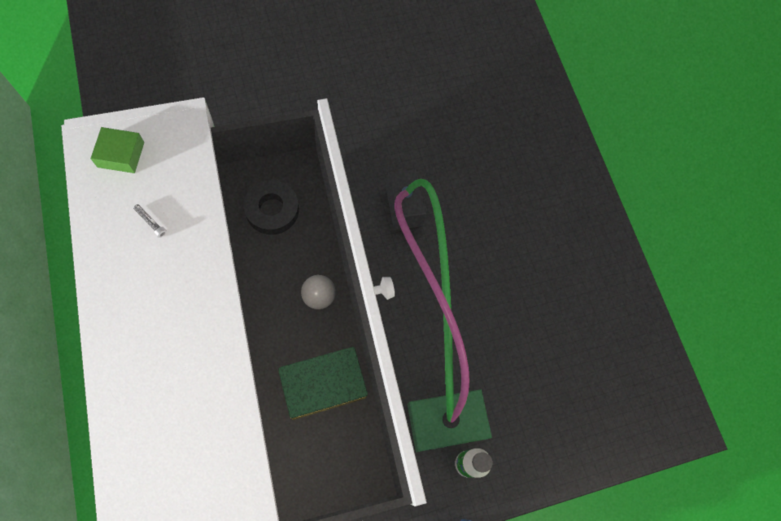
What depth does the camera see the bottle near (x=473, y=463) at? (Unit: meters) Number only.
0.969

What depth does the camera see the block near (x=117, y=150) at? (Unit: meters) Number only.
0.692

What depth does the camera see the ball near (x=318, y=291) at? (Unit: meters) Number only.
0.751

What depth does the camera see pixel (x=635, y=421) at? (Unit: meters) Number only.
1.135

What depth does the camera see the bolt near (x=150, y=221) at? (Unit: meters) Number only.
0.680

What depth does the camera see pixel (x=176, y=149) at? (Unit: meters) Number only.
0.722

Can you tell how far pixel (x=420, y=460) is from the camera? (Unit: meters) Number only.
1.084

